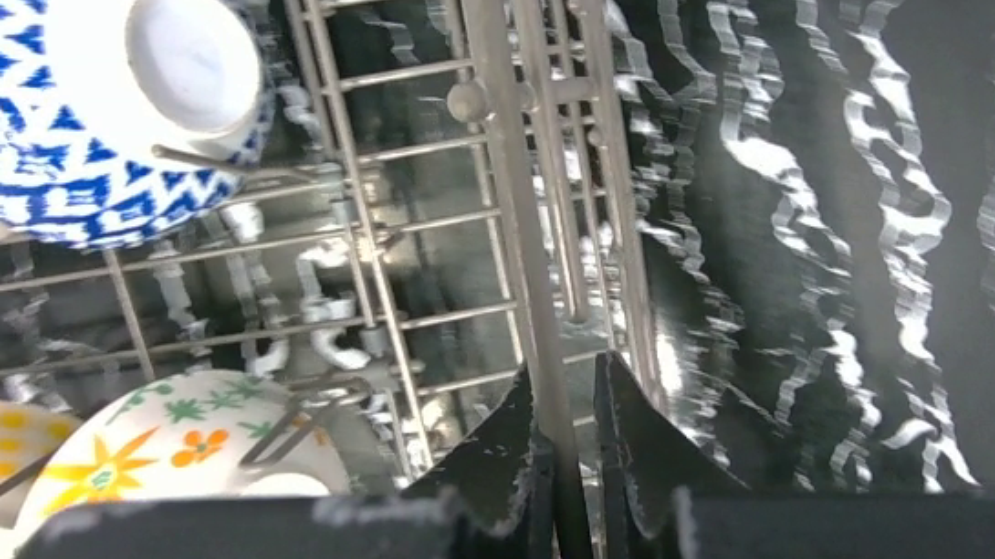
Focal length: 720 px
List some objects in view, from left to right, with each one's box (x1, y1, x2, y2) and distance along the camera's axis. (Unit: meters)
1. yellow bowl: [0, 402, 82, 528], 0.270 m
2. white floral bowl: [16, 371, 349, 541], 0.246 m

